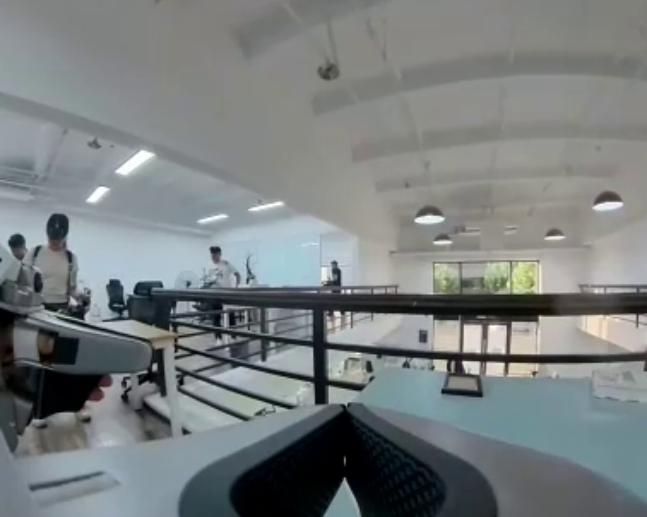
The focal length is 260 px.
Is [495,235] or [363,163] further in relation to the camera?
[495,235]

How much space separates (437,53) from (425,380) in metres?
3.482

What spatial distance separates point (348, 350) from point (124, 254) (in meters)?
6.192

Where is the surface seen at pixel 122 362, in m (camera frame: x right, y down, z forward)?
(-0.144, 0.070, 0.152)

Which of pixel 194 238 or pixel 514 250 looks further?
pixel 194 238

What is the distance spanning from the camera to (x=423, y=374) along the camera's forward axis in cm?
74.5

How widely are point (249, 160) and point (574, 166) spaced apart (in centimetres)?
583.2

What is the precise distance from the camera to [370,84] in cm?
315.5

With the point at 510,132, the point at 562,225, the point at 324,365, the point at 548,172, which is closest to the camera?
the point at 324,365

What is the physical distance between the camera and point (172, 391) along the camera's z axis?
139.1cm

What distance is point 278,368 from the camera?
1251 mm

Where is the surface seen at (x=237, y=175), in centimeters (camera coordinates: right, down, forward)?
(-93.2, -89.3, 269.4)

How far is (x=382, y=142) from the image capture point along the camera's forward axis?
4469 millimetres

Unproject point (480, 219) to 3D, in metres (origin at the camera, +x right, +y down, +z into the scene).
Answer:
(3.866, -1.016, 5.730)

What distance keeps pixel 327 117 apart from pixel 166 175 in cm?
364.2

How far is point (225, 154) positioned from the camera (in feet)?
8.330

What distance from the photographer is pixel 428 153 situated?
4.411 metres

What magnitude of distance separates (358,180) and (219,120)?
3.482m

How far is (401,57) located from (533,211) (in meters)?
5.054

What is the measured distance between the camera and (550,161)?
12.327ft

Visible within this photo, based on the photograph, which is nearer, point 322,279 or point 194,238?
point 322,279

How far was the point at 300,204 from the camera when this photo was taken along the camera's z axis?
378.1 cm

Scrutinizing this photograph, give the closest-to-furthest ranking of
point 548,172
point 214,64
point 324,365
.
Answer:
point 324,365 → point 214,64 → point 548,172
